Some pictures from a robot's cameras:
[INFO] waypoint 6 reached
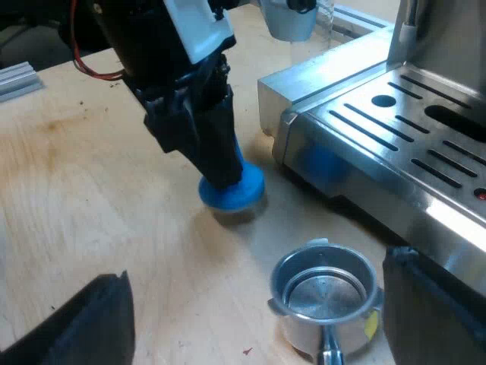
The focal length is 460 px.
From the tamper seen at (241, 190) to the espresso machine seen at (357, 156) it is 9 centimetres.
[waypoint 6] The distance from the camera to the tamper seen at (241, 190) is 34 centimetres.
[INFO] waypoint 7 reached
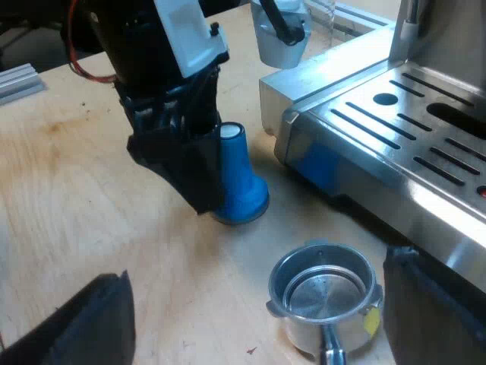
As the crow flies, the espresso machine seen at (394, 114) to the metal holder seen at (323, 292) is 15 centimetres.
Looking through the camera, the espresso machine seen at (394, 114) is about 34 centimetres away.
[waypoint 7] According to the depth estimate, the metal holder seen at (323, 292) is 27 centimetres from the camera.
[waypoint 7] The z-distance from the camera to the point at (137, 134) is 25 centimetres.
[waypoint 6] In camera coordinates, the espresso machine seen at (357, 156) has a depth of 32 centimetres.
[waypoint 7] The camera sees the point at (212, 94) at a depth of 27 centimetres.
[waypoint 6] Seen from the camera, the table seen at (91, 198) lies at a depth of 39 centimetres.
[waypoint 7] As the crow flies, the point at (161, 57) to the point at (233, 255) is 15 centimetres.
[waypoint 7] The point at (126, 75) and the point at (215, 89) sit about 5 centimetres from each other.
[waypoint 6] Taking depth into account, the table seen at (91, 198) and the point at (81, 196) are 1 centimetre apart.
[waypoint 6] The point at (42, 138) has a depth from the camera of 46 centimetres.
